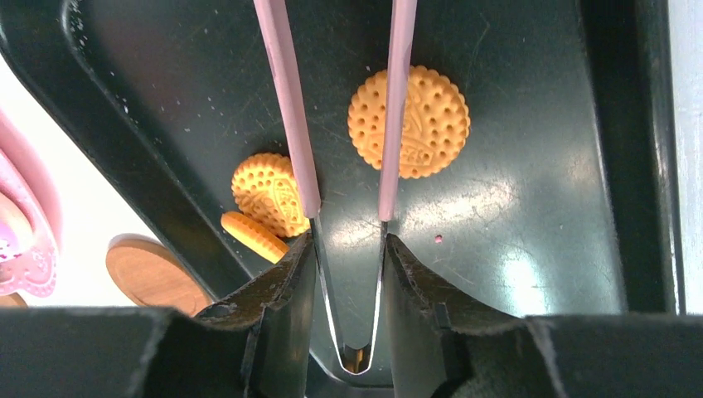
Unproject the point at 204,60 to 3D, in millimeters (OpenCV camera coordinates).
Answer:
(-69, -63, 162)

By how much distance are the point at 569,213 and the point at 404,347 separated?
4.48 inches

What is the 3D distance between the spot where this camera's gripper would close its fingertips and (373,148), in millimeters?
40

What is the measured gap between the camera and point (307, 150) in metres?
0.12

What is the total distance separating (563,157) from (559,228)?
0.04 meters

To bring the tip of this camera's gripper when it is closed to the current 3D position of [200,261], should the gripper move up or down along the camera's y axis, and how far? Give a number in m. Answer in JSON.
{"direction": "down", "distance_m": 0.022}

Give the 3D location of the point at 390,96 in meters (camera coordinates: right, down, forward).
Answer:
(0.012, -0.033, 0.114)

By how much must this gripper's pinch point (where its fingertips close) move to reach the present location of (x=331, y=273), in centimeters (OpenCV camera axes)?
(-1.3, 2.9, 7.1)

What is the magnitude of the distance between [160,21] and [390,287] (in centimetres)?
15.1

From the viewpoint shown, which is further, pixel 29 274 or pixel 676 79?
pixel 29 274

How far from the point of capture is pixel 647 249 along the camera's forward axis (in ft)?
0.48

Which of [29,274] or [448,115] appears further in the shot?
[29,274]

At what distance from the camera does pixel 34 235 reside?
269 mm

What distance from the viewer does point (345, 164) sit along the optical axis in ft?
0.57

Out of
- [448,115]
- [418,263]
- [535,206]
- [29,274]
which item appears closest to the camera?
[418,263]

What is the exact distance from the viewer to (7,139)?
0.726ft

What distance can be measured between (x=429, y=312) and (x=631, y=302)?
158mm

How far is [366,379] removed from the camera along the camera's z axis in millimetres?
283

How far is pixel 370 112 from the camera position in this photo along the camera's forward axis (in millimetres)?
144

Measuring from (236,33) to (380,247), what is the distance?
4.78 inches

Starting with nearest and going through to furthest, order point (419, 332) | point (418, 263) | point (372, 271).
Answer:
point (419, 332), point (418, 263), point (372, 271)

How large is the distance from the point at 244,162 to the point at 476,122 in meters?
0.11

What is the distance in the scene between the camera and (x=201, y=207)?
0.718 feet

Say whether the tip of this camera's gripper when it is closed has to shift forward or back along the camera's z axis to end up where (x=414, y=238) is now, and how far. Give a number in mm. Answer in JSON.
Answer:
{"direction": "forward", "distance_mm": 39}

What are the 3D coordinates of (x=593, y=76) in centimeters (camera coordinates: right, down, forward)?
(8.4, -4.3, 12.3)

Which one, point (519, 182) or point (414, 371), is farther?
point (519, 182)

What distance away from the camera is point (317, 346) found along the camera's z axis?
0.896 ft
